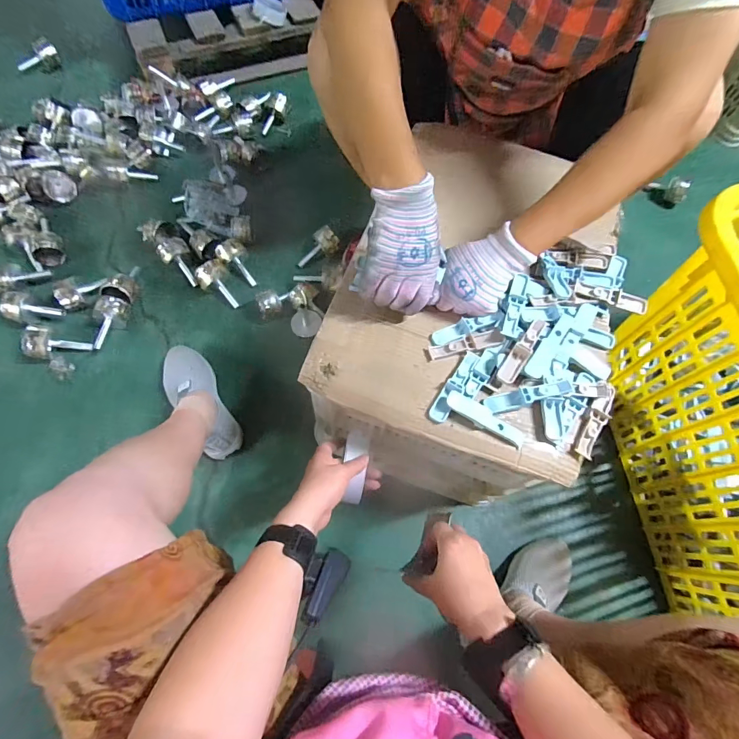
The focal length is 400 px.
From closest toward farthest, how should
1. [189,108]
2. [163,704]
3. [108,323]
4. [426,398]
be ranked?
[163,704] < [426,398] < [108,323] < [189,108]

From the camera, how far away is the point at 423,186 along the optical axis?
420mm

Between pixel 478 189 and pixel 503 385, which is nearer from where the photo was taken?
pixel 503 385

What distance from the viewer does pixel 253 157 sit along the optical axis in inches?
39.99

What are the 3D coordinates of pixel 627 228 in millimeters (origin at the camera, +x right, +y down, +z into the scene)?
(723, -397, 1131)

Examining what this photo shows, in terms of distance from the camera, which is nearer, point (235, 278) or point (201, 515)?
point (201, 515)

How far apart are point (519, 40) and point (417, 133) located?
0.641 ft

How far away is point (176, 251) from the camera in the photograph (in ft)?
2.772

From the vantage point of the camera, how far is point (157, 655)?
0.314m

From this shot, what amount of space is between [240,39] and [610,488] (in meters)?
1.434

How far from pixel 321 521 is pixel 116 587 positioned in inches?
7.80

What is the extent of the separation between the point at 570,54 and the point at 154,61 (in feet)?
3.439

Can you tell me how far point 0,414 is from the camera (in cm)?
74.7

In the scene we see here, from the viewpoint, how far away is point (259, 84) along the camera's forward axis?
111.5cm

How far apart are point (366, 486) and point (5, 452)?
69.2 centimetres

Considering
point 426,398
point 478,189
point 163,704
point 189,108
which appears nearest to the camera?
point 163,704

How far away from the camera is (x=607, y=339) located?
514 mm

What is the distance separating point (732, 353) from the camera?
1.684ft

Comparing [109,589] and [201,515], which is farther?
[201,515]

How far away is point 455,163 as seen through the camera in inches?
25.92

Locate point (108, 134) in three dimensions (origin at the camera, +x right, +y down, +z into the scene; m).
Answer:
(-0.632, -0.569, 0.975)

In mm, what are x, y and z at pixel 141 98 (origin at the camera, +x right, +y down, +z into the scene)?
(-591, -704, 1047)

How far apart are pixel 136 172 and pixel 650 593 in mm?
1376
